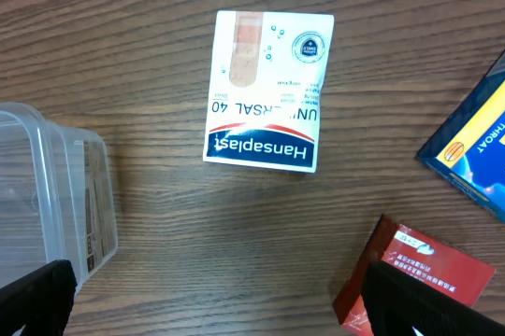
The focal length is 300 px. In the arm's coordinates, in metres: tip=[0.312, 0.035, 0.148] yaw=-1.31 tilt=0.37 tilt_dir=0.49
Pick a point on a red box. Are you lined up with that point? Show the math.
Red box: at (434, 262)
Where the gripper would land: (232, 195)
Offset right in the image: about 0.142 m
Offset up in the image: about -0.039 m
Image right, in the arm's axes = (cos(yaw), sin(yaw)) = (cos(-1.31), sin(-1.31)) = (0.258, -0.966)
Image up, in the arm's axes = (-sin(yaw), cos(yaw)) = (0.966, 0.258)
Move = offset right * image right + offset up * image up = 0.142 * (0.258, -0.966) + (-0.039) * (0.966, 0.258) = (-0.001, -0.147) m
Target = tip + move = (0.312, 0.035) + (-0.001, -0.147) = (0.311, -0.112) m
Length of the move = sqrt((-0.001)^2 + (-0.147)^2) = 0.147 m
Lined up (within 0.02 m)? 0.147 >= 0.02, so no
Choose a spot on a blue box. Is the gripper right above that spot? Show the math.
Blue box: at (469, 150)
Where the gripper would land: (232, 195)
Offset right in the image: about 0.160 m
Offset up in the image: about 0.039 m
Image right, in the arm's axes = (cos(yaw), sin(yaw)) = (cos(-1.31), sin(-1.31)) = (0.258, -0.966)
Image up, in the arm's axes = (-sin(yaw), cos(yaw)) = (0.966, 0.258)
Move = offset right * image right + offset up * image up = 0.160 * (0.258, -0.966) + 0.039 * (0.966, 0.258) = (0.079, -0.144) m
Target = tip + move = (0.312, 0.035) + (0.079, -0.144) = (0.391, -0.109) m
Length of the move = sqrt(0.079^2 + (-0.144)^2) = 0.164 m
Lined up (within 0.02 m)? 0.164 >= 0.02, so no
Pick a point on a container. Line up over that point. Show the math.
Container: at (16, 210)
Where the gripper would land: (232, 195)
Offset right in the image: about -0.198 m
Offset up in the image: about -0.018 m
Image right, in the arm's axes = (cos(yaw), sin(yaw)) = (cos(-1.31), sin(-1.31)) = (0.258, -0.966)
Image up, in the arm's axes = (-sin(yaw), cos(yaw)) = (0.966, 0.258)
Move = offset right * image right + offset up * image up = -0.198 * (0.258, -0.966) + (-0.018) * (0.966, 0.258) = (-0.068, 0.187) m
Target = tip + move = (0.312, 0.035) + (-0.068, 0.187) = (0.244, 0.222) m
Length of the move = sqrt((-0.068)^2 + 0.187^2) = 0.199 m
Lined up before moving (within 0.02 m)? 0.199 >= 0.02, so no
